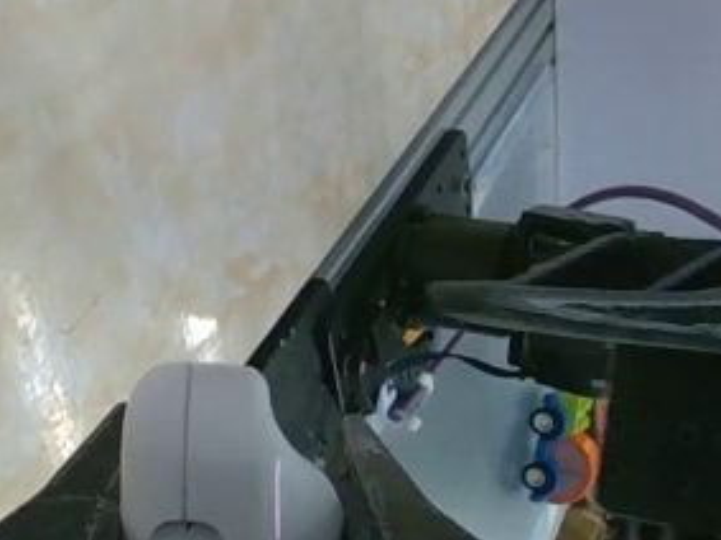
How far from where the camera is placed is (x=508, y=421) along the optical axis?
90.3 centimetres

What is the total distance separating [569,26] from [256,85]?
0.447 meters

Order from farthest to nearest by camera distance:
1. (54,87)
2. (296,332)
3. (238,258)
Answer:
1. (296,332)
2. (238,258)
3. (54,87)

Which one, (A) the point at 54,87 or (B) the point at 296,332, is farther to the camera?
(B) the point at 296,332

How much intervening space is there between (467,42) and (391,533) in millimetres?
618

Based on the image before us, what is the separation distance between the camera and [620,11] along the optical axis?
2.703 ft

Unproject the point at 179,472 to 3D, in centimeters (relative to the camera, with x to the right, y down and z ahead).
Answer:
(-1.7, 1.8, 9.8)

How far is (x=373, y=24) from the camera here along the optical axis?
55.8 cm

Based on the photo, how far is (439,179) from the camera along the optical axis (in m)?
0.656

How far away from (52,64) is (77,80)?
0.51 inches

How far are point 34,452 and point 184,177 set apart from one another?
0.121m

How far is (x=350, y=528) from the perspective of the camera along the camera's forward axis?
0.103m

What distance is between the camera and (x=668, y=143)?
0.873 m

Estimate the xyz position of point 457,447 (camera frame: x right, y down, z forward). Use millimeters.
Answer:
(66, 125, 789)

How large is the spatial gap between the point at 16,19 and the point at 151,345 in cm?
14.2

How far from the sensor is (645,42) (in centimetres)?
83.2

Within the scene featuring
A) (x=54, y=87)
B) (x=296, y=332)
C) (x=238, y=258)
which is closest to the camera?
(x=54, y=87)

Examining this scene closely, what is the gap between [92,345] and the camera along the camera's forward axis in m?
0.379

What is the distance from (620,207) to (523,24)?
0.682 ft

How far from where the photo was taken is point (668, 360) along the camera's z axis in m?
0.239

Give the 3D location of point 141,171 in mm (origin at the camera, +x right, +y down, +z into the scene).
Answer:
(-79, -35, 390)
